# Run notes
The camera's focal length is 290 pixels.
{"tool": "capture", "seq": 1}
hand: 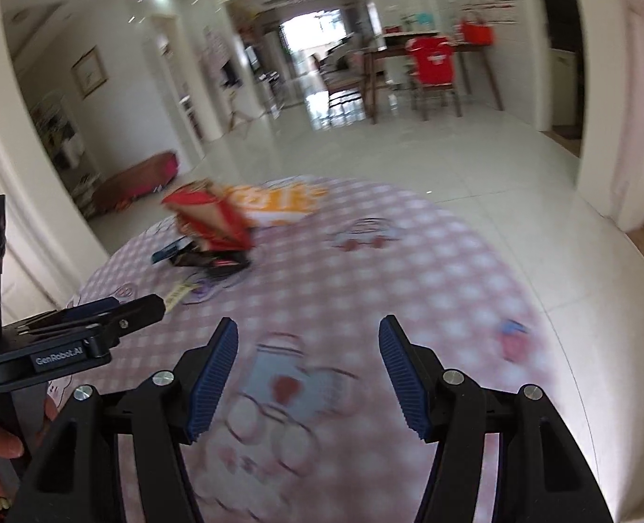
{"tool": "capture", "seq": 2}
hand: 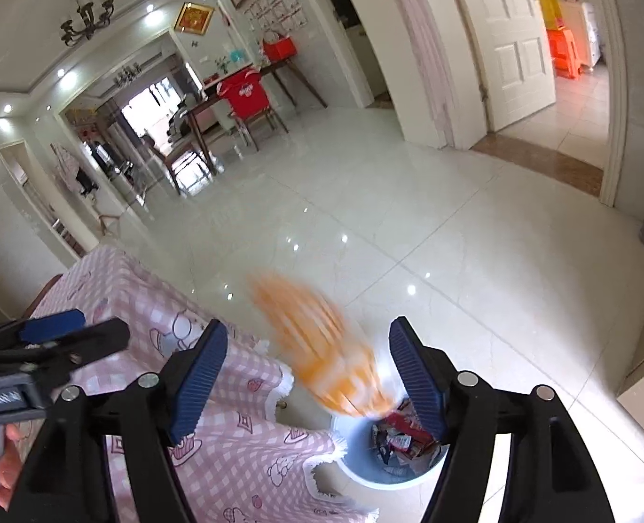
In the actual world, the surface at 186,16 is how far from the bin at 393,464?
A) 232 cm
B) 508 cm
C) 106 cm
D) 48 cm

B

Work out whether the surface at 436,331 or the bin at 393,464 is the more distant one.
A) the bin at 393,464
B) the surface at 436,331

B

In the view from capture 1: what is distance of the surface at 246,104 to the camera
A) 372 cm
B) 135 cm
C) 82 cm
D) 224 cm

A

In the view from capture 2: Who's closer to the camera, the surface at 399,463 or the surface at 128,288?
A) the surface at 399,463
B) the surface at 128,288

B

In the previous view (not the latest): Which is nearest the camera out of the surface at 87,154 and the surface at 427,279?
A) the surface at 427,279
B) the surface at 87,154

A

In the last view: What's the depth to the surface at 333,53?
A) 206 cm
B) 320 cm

A

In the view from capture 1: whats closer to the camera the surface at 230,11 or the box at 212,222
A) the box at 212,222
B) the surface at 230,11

A

